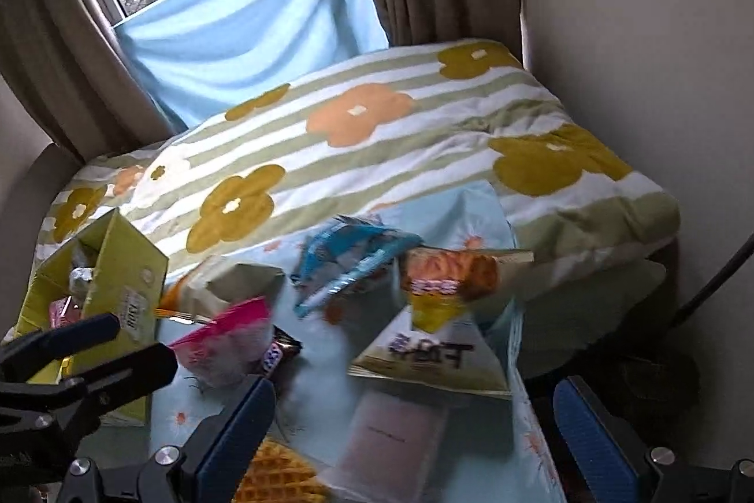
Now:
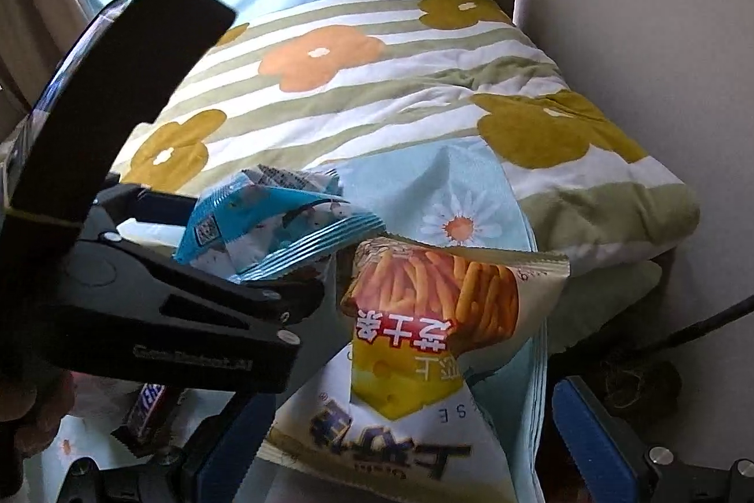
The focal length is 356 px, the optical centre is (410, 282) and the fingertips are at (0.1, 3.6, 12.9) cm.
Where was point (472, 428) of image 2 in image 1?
[472, 334]
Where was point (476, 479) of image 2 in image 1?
[480, 366]
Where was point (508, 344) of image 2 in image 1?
[494, 297]
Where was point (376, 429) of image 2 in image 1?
[423, 340]
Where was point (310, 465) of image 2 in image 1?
[387, 375]
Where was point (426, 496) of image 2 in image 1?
[454, 383]
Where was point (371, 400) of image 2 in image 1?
[421, 326]
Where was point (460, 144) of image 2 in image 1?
[473, 187]
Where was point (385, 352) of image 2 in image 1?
[426, 299]
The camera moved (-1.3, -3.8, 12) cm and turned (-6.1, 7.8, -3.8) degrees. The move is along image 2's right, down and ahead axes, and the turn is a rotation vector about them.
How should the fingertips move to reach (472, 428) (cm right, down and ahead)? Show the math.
In image 1: (472, 334)
Lens distortion: small
Without the rotation = (472, 334) rotated by (6.1, -7.8, 3.8) degrees = (420, 298)
Disparity in y = 298 - 428 = -130 px
Pixels from centre = 298 - 282 = 16 px
Depth = (focal length * move down - pixels from centre * move ahead) / disparity = (356 * (-3.8) - 16 * 12) / (-130) = (-1352.8 - 192) / (-130) = -1544.8 / (-130) = 11.9 cm
Right of the camera ~ 2.2 cm
Down from the camera ~ 5.2 cm
Offset = (right, down, depth) - fingertips = (2.2, 5.2, 11.9) - (0.1, 3.6, 12.9) = (2.1, 1.6, -1.0) cm
If I closed now, would that point be between the fingertips? maybe
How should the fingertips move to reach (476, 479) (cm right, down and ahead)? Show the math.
In image 1: (480, 366)
Lens distortion: too large to triangulate
Depth ~ 11.3 cm
Right of the camera ~ 2.4 cm
Down from the camera ~ 7.1 cm
Offset = (right, down, depth) - fingertips = (2.4, 7.1, 11.3) - (0.1, 3.6, 12.9) = (2.3, 3.5, -1.6) cm
If I closed now, would that point be between the fingertips? no
